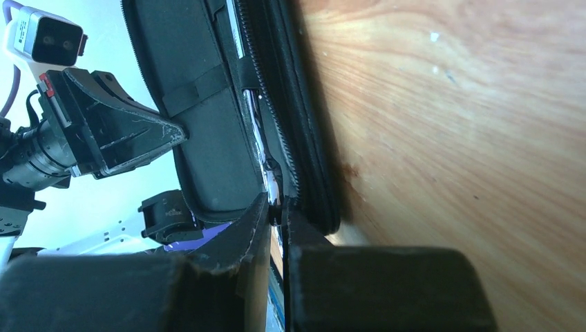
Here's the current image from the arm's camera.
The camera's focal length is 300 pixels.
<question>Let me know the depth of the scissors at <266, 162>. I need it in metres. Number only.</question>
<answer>0.143</answer>
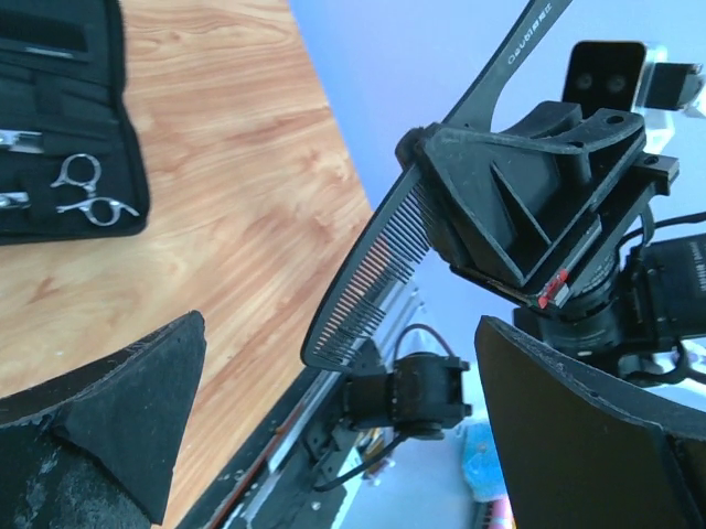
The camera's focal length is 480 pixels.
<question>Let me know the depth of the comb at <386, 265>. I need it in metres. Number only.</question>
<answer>0.189</answer>
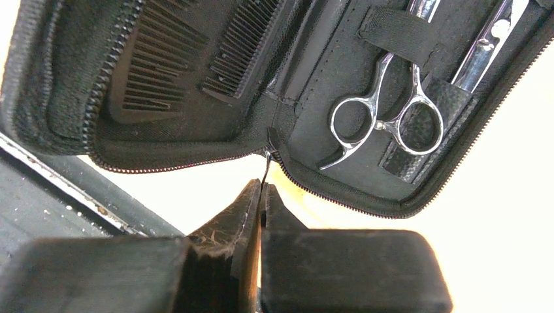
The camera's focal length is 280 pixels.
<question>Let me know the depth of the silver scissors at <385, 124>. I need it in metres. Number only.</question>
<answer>0.139</answer>
